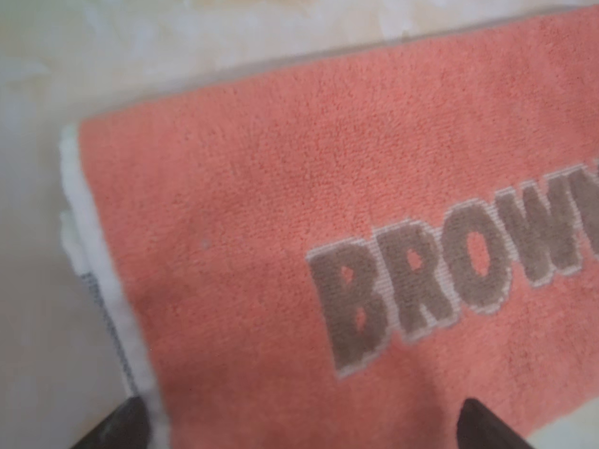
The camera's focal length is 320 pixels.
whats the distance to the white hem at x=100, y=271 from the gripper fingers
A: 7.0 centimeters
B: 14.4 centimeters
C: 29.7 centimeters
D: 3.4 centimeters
A: 7.0 centimeters
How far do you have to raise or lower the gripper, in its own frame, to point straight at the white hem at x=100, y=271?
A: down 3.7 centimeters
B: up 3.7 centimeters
B: up 3.7 centimeters
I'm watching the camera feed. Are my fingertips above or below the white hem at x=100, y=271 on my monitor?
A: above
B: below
B: below
